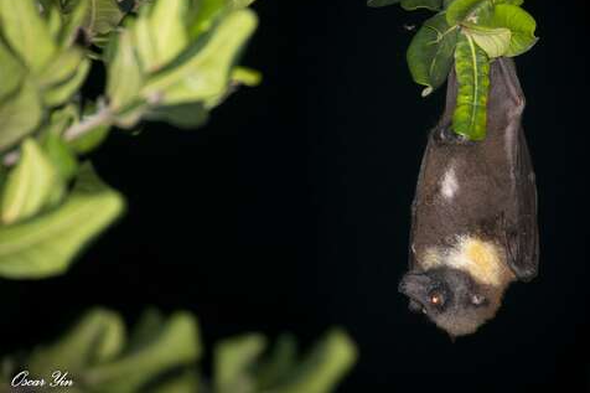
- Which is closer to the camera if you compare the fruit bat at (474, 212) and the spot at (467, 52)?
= spot at (467, 52)
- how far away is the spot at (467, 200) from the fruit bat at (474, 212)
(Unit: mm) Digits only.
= 18
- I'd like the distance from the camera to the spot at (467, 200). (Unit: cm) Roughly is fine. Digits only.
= 89
